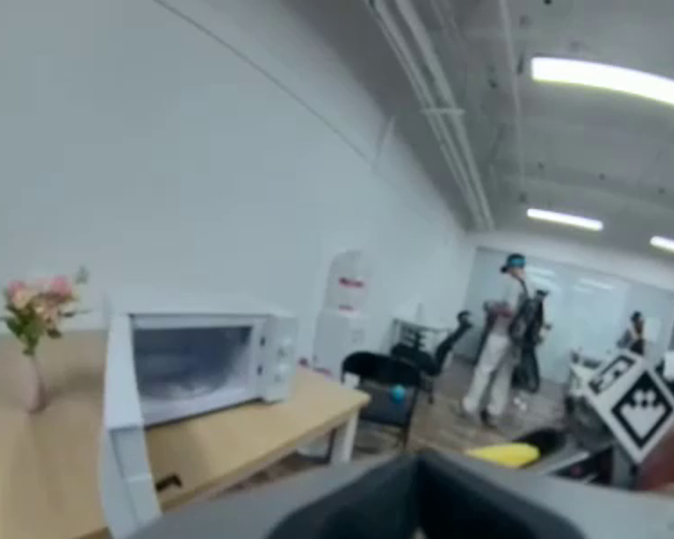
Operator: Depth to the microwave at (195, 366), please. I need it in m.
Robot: 0.74 meters
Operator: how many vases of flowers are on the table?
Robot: just one
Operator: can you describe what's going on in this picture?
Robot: it's a wide, tilted view of a big room with white walls, exposed pipes and bright ceiling lights. a white microwave with its door open sits on a light wooden table next to a vase of pink flowers. further back there are black chairs, a water dispenser and some people standing around.
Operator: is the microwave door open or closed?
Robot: it's open
